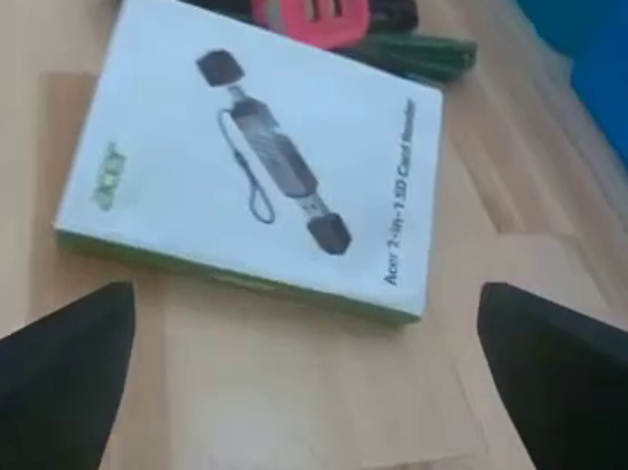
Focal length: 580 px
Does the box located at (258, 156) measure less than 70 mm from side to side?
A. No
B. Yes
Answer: A.
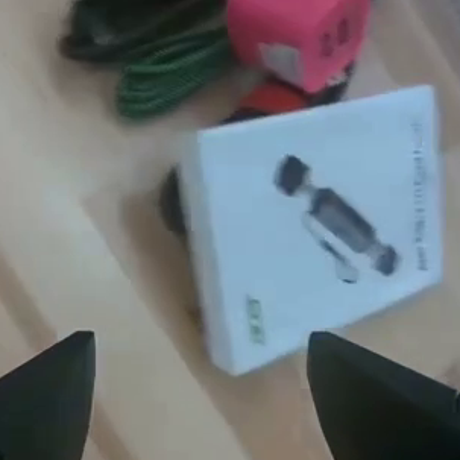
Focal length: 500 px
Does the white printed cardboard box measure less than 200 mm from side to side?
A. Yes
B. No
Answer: A.
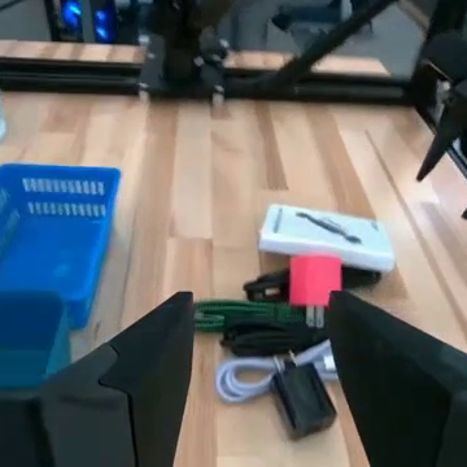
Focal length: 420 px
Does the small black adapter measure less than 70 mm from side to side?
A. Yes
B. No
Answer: A.
